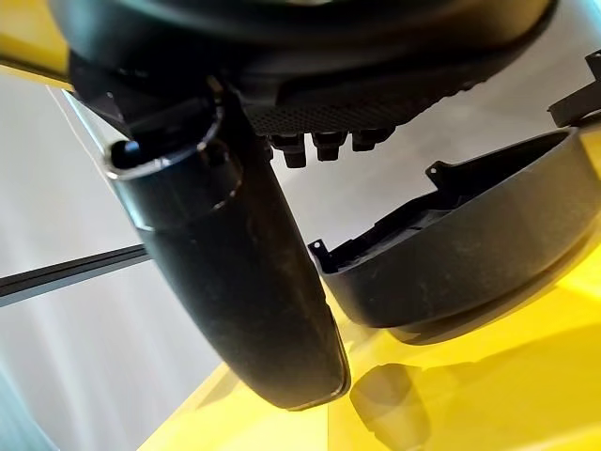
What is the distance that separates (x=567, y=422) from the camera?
2.70 inches

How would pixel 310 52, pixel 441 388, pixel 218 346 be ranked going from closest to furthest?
pixel 310 52 → pixel 218 346 → pixel 441 388

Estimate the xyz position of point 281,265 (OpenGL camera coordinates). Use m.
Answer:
(-0.004, -0.007, -0.062)

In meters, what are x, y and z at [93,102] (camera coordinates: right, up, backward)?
(-0.036, 0.023, -0.050)

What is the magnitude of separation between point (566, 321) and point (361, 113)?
0.095m

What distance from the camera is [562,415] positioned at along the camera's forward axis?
71 millimetres

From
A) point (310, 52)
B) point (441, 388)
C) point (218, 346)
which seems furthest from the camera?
point (441, 388)

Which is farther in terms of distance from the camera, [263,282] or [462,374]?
[462,374]

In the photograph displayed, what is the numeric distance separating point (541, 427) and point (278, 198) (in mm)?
88

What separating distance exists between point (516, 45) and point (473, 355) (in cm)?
9.0

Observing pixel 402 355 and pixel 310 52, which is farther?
pixel 402 355

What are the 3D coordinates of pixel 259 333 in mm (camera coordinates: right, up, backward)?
(-9, -23, -66)

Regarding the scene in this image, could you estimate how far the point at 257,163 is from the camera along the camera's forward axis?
0.058 m

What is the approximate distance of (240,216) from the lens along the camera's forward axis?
5.6cm

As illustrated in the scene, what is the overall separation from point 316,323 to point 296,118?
5.0 centimetres

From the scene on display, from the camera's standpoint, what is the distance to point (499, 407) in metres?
0.081

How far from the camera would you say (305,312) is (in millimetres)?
69

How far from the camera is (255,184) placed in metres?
0.057

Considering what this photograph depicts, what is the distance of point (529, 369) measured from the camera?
8.5cm

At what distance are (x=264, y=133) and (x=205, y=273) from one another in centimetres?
4.0

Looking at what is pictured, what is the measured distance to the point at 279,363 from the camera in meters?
0.071
